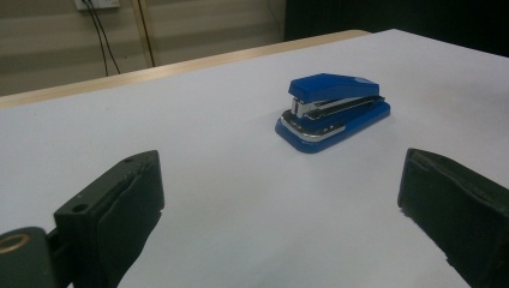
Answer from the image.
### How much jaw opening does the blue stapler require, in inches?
Looks like 2.7 inches.

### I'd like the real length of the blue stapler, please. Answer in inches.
That's around 4.5 inches.

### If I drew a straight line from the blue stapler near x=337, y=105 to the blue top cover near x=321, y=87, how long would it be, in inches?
Around 1.7 inches, point to point.

